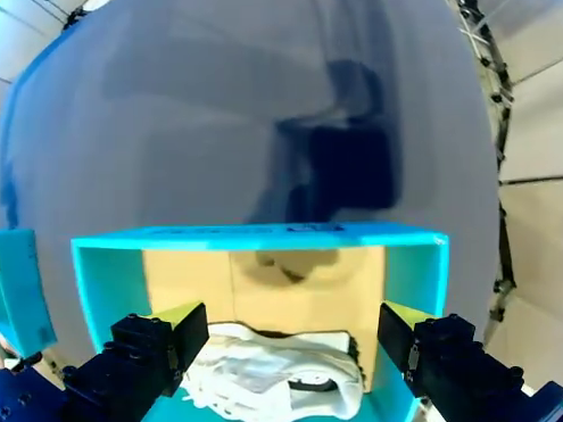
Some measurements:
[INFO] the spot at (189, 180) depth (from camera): 32 centimeters
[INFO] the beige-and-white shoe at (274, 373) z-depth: 22 centimeters
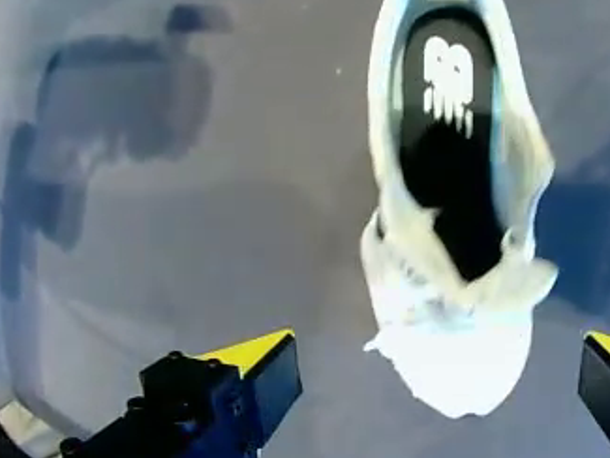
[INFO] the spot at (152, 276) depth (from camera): 35 centimeters
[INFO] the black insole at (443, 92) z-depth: 21 centimeters
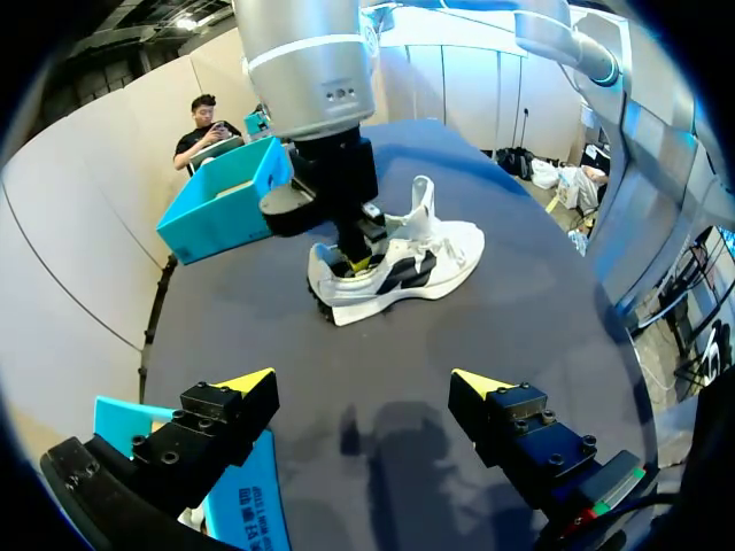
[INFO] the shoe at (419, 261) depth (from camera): 33 centimeters
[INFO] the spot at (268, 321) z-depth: 38 centimeters
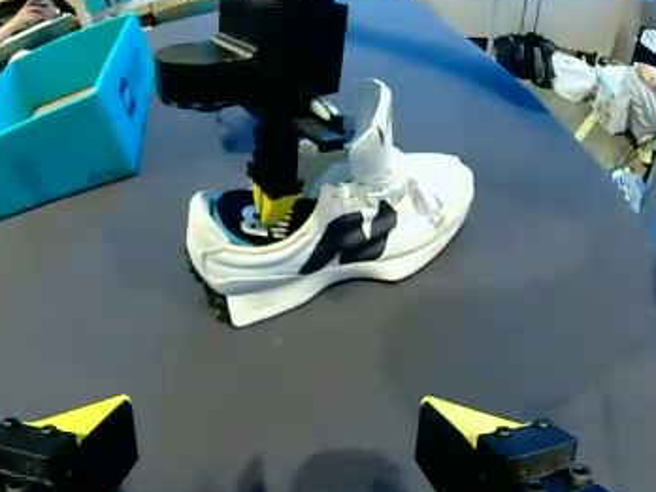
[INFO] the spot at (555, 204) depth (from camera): 43 centimeters
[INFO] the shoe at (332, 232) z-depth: 32 centimeters
